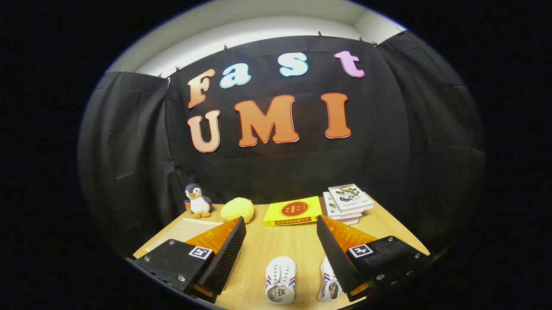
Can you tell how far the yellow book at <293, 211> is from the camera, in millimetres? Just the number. 562
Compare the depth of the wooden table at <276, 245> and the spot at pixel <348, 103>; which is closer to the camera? wooden table at <276, 245>
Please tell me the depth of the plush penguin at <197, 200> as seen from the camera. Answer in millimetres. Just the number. 636
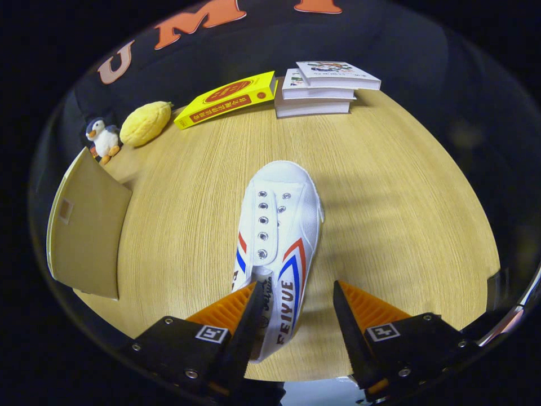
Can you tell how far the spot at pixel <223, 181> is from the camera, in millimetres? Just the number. 271
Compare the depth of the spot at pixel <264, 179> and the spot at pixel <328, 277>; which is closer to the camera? spot at pixel <328, 277>
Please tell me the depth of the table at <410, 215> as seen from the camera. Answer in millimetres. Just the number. 181
